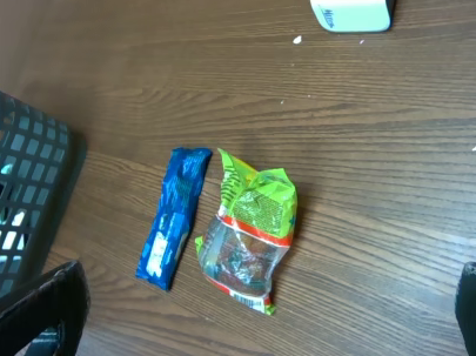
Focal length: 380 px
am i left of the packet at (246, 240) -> no
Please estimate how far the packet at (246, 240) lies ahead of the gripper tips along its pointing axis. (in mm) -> It's 250mm.
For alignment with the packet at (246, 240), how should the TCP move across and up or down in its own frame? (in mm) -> Move 27mm left and 189mm down.
